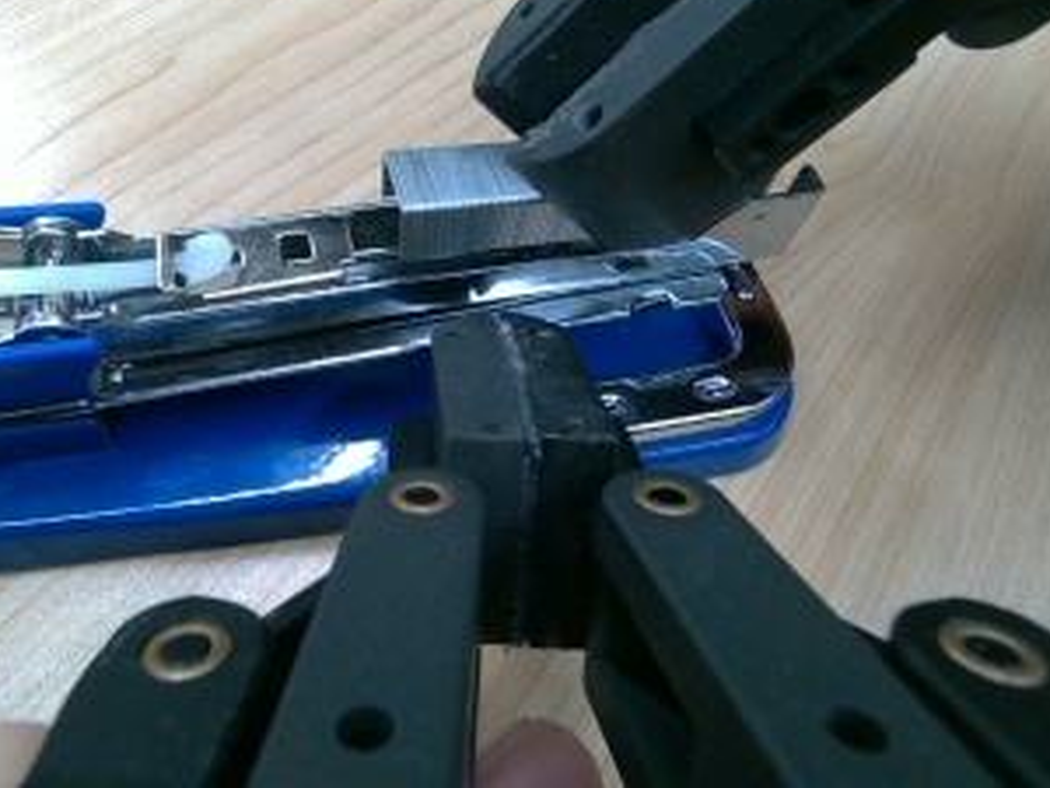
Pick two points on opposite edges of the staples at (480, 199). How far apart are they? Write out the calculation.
True span ≈ 1.5 cm
Endpoints: (474, 145), (487, 249)
Span in pixels = √((487 - 474)² + (249 - 145)²) = 105 px
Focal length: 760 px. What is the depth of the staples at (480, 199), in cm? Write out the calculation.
Depth = focal length · true span / span in pixels = 760 · 1.5 / 105 = 10.9 cm
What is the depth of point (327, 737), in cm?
4.2
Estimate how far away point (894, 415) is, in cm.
13.3
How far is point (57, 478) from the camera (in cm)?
10.4
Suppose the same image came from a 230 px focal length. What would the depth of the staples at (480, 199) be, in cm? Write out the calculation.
Depth = focal length · true span / span in pixels = 230 · 1.5 / 105 = 3.3 cm
